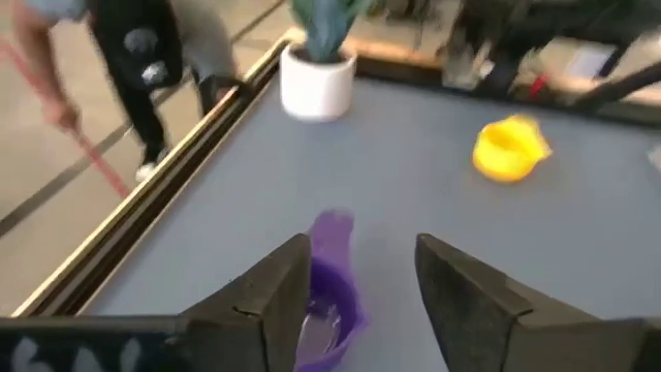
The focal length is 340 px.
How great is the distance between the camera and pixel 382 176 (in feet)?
1.230

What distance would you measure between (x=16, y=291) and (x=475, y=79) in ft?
4.784

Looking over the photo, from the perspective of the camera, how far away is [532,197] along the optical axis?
1.211ft

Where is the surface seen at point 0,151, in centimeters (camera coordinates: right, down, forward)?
(-155.2, -17.6, 154.6)

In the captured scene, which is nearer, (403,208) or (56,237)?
(403,208)

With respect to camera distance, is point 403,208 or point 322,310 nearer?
point 322,310

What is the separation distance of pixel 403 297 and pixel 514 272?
109 mm

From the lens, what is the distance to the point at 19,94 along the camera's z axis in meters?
1.900

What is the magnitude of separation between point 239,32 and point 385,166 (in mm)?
2886

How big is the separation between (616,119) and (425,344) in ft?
1.645

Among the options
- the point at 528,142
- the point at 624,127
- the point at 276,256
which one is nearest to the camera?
the point at 276,256

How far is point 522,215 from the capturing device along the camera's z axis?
1.144ft

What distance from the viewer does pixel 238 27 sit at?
2.898m

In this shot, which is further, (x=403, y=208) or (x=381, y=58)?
(x=381, y=58)

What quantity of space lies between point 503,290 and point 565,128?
1.739 feet

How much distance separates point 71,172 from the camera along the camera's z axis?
1.488 meters

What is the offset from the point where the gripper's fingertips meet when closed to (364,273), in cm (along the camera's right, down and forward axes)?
(1.6, 5.2, 17.3)

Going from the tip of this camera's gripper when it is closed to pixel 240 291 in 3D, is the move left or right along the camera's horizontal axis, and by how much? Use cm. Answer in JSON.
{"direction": "left", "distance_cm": 2.9}

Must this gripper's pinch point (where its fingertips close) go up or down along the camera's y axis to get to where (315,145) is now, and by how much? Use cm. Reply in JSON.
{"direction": "up", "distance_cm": 7.2}

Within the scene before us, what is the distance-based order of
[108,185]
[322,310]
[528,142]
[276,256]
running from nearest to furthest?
[276,256] → [322,310] → [528,142] → [108,185]

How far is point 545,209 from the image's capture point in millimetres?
358

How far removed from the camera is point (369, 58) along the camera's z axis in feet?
1.921

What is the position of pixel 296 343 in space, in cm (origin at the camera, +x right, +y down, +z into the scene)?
(-1.0, 4.1, 8.8)

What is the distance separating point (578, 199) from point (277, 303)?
42.0cm

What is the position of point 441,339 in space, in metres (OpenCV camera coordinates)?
(0.028, 0.039, 0.087)

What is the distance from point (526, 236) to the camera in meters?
0.327

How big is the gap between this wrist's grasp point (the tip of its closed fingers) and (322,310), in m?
0.156
